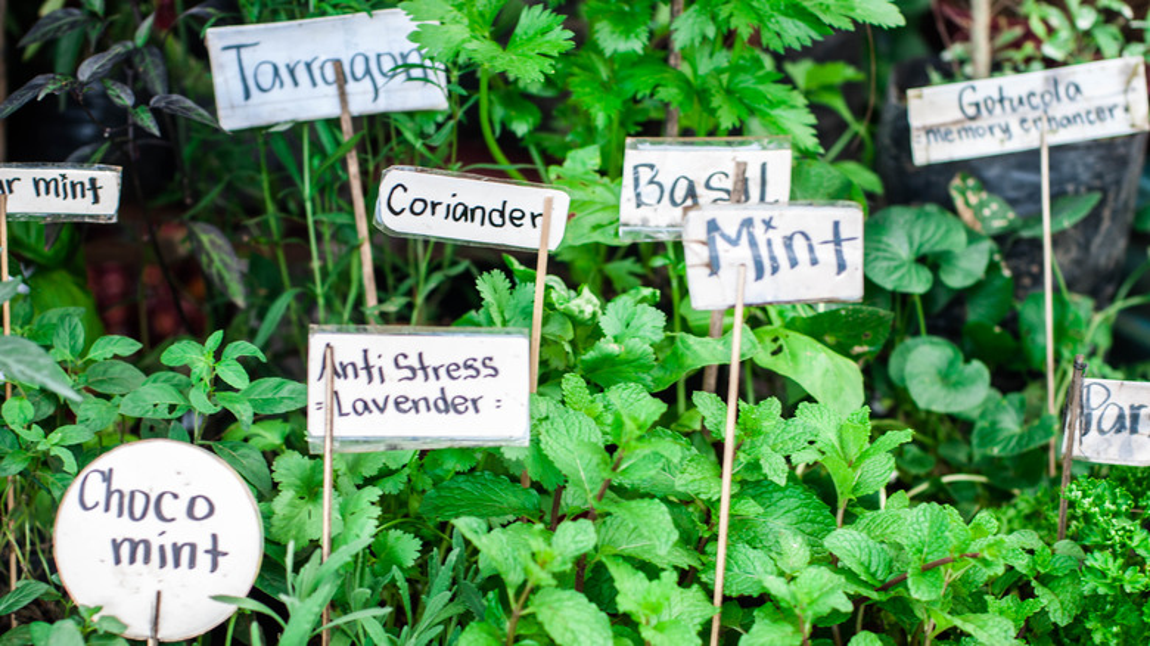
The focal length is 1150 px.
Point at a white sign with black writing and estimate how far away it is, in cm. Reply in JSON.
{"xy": [308, 68], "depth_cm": 62.3}
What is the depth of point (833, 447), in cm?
52.9
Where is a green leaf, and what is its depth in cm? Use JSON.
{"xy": [479, 499], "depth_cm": 51.6}
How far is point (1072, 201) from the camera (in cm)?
76.1
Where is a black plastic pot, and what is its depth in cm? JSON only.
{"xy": [1022, 192], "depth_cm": 78.1}
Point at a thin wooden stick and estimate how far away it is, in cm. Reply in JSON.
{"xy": [1049, 280], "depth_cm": 66.5}
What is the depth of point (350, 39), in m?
0.623
